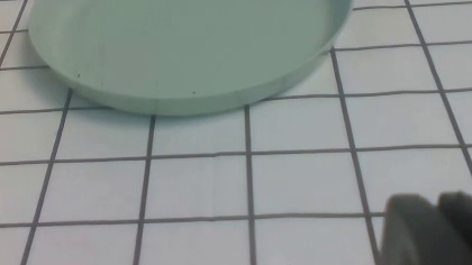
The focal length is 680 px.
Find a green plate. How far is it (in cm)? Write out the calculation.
Pixel: (190, 18)
Opposite edges: (29, 20), (345, 20)
Span in the image = 345 - 29 = 316 px
True span ~ 18.7 cm
Depth = focal length * true span / span in the image = 680 * 18.7 / 316 = 40.2 cm
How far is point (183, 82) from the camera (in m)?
0.38
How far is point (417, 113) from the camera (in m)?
0.34
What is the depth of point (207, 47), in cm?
39.9
